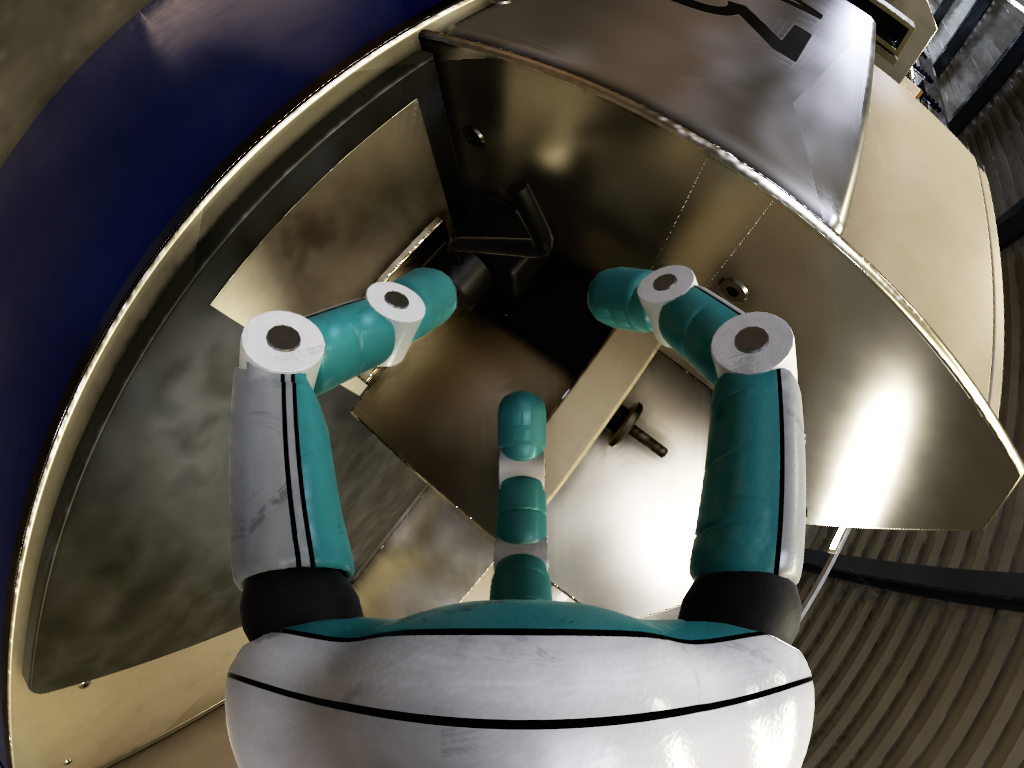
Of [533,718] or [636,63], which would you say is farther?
[636,63]

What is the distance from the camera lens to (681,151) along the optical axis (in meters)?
0.118

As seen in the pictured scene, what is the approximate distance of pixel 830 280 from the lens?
0.113 m

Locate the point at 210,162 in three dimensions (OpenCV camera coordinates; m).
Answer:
(-0.129, -0.095, 0.127)

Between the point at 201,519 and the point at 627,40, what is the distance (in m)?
0.330

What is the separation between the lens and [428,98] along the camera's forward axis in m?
0.154

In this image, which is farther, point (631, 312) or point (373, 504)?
point (373, 504)

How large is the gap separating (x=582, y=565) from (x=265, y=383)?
7.82 inches

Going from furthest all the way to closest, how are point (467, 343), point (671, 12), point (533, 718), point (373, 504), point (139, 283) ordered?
point (373, 504) > point (467, 343) > point (671, 12) > point (139, 283) > point (533, 718)

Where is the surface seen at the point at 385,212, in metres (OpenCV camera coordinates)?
(-0.062, -0.084, 0.186)

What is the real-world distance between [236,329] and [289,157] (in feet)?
0.244

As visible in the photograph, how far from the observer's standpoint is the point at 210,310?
0.130 m

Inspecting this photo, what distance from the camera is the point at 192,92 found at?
148 millimetres

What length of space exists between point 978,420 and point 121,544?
0.391 m

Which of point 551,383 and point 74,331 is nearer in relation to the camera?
point 74,331

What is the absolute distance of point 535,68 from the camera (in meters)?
0.123

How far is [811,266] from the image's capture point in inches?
4.56

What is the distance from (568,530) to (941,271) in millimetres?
286

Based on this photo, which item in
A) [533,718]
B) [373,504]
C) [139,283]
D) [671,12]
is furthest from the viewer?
[373,504]

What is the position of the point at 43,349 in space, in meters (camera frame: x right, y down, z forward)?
(-0.239, -0.018, 0.112)

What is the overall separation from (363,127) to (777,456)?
0.174 metres

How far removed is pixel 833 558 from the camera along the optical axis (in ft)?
8.699

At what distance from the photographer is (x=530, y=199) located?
11.7cm
